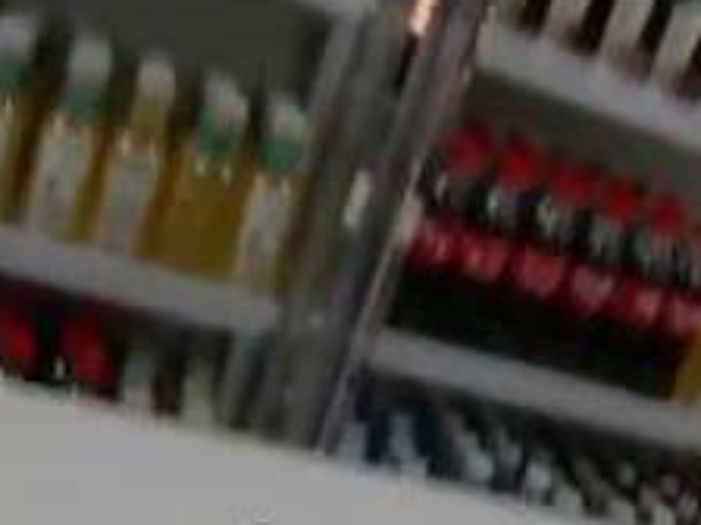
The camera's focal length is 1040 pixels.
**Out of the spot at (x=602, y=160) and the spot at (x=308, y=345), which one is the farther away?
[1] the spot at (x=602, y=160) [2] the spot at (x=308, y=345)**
1

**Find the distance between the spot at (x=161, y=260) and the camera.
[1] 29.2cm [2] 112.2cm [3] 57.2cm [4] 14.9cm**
2

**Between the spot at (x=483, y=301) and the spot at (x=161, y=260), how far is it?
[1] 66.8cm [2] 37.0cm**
2

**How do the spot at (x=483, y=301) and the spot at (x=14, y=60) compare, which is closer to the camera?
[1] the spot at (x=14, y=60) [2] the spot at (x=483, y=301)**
1

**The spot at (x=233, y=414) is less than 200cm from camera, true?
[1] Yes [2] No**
1

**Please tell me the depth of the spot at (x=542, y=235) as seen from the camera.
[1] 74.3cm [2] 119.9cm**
2

